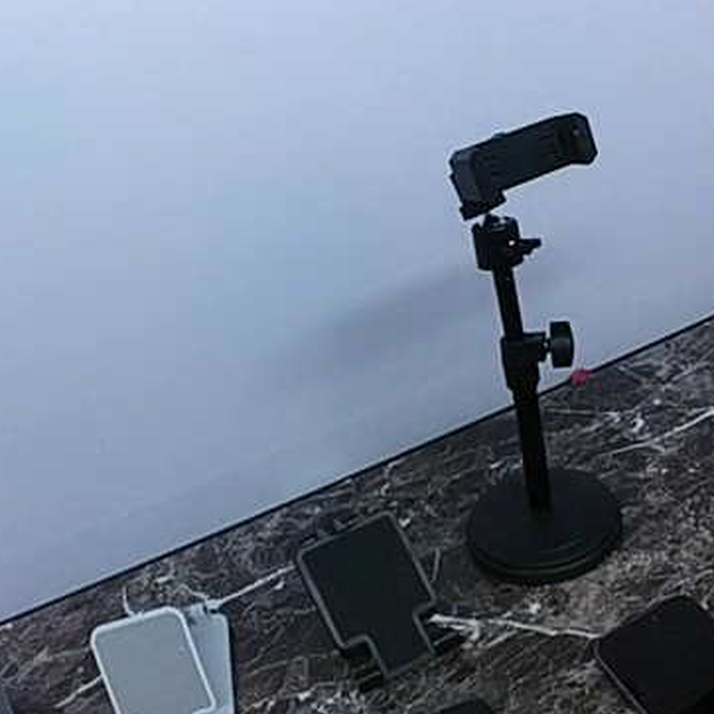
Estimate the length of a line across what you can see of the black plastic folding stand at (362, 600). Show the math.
True size ≈ 6.9 cm
Edge pixels: (323, 622), (421, 568)
Size in pixels = sqrt((421 - 323)^2 + (622 - 568)^2) = 112 px
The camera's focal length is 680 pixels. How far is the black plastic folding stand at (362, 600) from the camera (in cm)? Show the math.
Depth = focal length * true size / size in pixels = 680 * 6.9 / 112 = 41.9 cm
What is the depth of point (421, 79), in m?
0.517
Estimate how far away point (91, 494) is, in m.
0.538
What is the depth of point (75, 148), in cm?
43.6
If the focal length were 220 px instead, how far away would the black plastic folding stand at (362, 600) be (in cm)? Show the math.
Depth = focal length * true size / size in pixels = 220 * 6.9 / 112 = 13.6 cm
